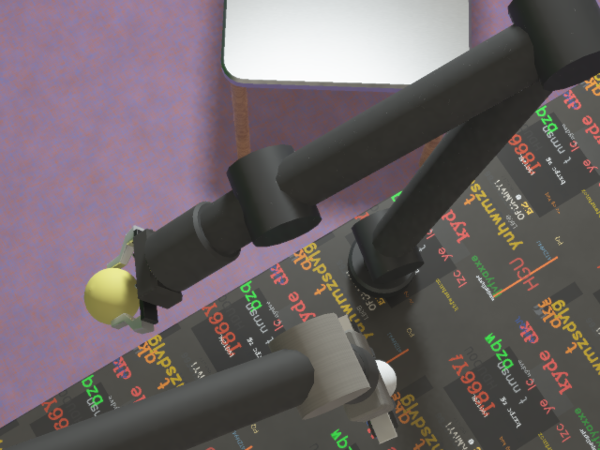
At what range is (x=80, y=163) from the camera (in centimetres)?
256.3

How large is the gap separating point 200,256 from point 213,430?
30.1cm

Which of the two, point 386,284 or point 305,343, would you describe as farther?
point 386,284

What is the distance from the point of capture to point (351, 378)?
896 mm

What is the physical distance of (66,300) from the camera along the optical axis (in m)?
2.481

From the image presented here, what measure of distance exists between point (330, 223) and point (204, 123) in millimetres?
344

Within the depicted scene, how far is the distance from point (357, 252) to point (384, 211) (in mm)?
101

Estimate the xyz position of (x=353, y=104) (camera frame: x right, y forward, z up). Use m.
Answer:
(0.115, 2.610, 0.257)

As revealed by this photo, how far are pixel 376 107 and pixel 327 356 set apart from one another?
248mm

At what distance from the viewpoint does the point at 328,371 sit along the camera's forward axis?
893mm

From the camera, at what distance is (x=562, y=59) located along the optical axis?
3.096 feet

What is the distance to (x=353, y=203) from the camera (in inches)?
100.32

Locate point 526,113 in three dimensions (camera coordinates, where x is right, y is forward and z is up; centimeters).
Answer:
(19.7, 106.6, 9.7)

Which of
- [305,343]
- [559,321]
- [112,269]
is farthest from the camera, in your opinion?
[559,321]

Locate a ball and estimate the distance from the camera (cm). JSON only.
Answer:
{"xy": [111, 294], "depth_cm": 119.5}

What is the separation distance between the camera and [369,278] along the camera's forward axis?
151.8 cm

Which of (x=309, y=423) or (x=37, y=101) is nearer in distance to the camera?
(x=309, y=423)

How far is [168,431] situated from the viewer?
82.5 centimetres
